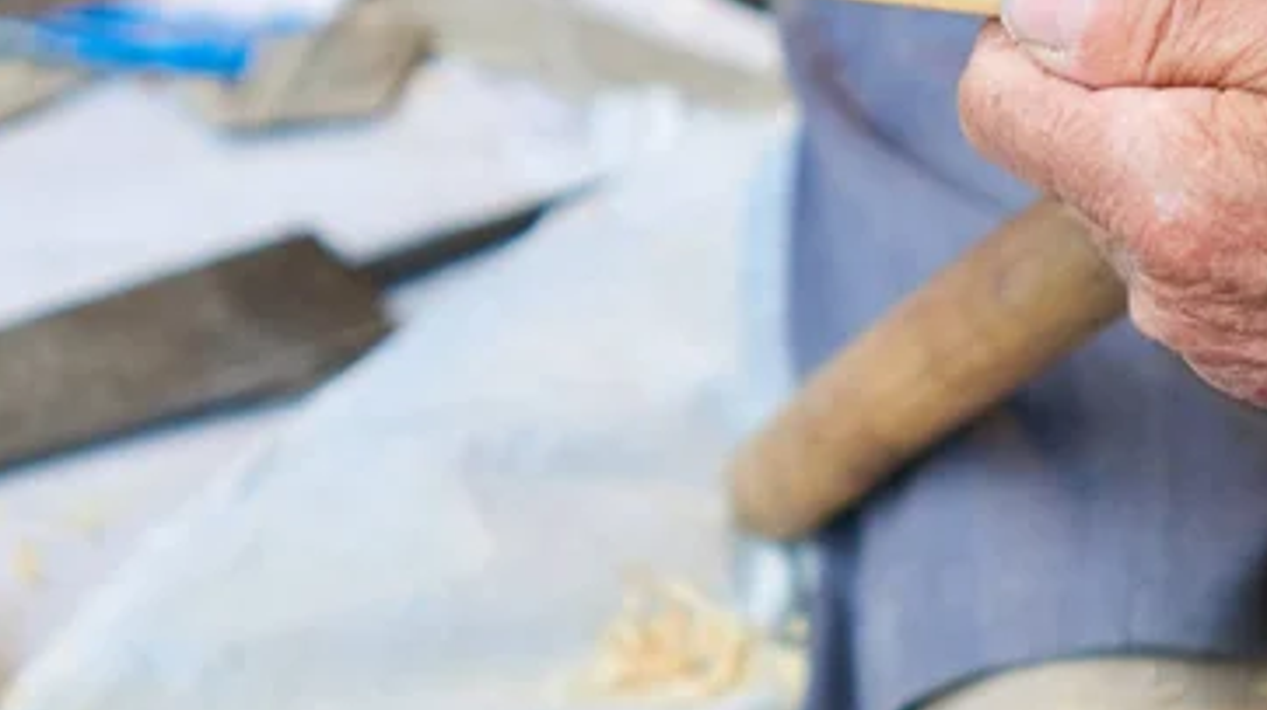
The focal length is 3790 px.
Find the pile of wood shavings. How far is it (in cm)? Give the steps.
Pixel: (673, 648)
Edge pixels: (593, 662), (757, 638)
Apparent size = √((757 − 593)² + (662 − 638)²) = 166 px
Real size ≈ 3.9 cm
Distance from the camera = focal length × real size ÷ apparent size = 3790 × 3.9 ÷ 166 = 89.0 cm
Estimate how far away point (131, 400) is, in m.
0.967
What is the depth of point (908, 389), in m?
0.809
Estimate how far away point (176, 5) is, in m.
1.139
